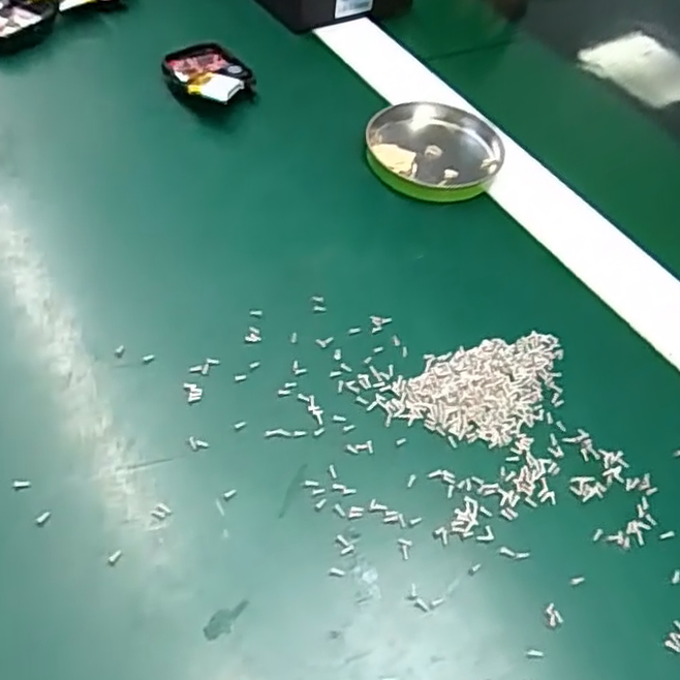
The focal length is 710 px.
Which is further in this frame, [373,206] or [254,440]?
[373,206]

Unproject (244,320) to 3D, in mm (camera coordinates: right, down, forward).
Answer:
(-37, -7, 277)

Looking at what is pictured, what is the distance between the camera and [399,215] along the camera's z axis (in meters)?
0.33

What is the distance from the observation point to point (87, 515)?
0.736 ft

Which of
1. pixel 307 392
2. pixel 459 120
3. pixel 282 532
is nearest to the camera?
pixel 282 532

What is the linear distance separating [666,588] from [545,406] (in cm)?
7.2

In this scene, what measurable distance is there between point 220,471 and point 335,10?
11.75 inches

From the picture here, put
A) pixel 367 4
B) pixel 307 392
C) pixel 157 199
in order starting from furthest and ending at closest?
pixel 367 4, pixel 157 199, pixel 307 392

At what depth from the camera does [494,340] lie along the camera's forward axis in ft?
0.92

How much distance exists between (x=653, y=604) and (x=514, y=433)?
0.227ft

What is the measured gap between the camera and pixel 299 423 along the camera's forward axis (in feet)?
0.82

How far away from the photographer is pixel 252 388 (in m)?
0.26

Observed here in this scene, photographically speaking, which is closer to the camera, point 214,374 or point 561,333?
point 214,374

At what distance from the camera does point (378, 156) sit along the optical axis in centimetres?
34.7

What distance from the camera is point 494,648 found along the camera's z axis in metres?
0.21

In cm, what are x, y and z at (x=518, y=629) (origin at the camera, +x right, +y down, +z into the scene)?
(5.3, 8.7, 21.4)

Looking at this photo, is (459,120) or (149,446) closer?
(149,446)

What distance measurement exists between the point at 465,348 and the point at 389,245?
0.215 feet

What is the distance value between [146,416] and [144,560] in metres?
0.05

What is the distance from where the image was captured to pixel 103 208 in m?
0.32

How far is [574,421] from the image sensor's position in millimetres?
263

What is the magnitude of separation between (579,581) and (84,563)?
15.3 cm

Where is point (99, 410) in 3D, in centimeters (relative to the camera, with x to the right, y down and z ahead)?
(-8.3, 2.5, 24.8)
